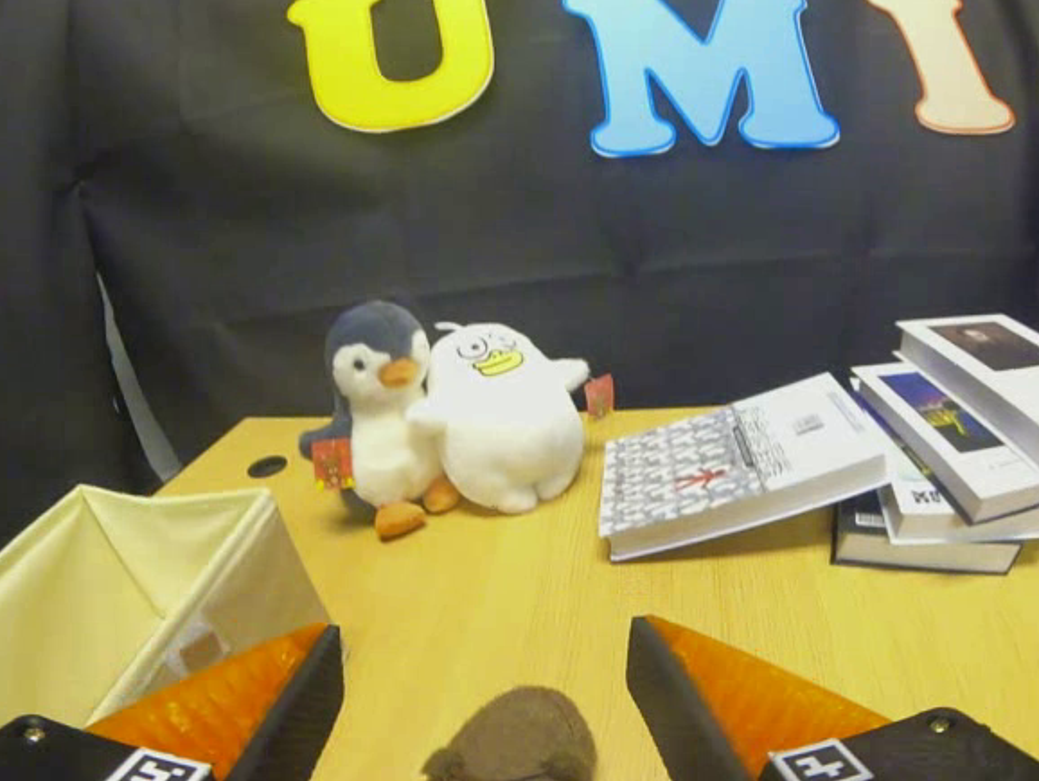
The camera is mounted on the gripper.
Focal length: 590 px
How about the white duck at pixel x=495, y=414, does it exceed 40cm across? No
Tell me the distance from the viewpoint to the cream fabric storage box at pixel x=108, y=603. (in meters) 0.388
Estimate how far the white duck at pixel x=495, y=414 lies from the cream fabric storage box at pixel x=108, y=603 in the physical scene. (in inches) 15.5
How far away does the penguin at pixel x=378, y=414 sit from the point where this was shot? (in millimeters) 548
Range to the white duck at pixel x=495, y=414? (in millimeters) 536
